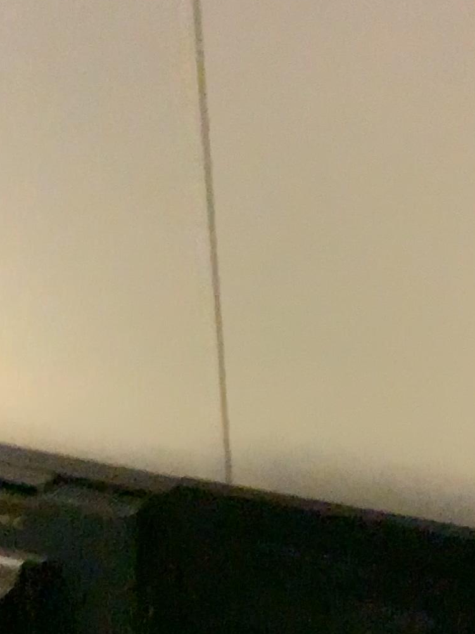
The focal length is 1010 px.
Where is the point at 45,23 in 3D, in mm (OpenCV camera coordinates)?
(-217, -331, 1206)

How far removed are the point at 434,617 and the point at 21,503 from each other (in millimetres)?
567

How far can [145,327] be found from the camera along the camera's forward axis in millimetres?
1286

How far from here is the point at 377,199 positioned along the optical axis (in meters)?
1.08

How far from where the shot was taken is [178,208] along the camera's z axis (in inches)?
47.3

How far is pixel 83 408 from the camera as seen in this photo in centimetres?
139

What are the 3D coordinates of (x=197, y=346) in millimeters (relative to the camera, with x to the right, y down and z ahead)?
(-49, 37, 1253)

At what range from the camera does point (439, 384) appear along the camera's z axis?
1120 millimetres

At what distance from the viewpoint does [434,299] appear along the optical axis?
1.09m

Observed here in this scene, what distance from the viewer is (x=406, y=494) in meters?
1.19

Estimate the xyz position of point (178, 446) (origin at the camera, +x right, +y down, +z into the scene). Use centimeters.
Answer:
(-8, 17, 132)

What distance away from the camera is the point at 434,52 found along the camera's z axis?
3.30 feet

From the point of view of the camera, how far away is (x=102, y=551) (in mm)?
1287
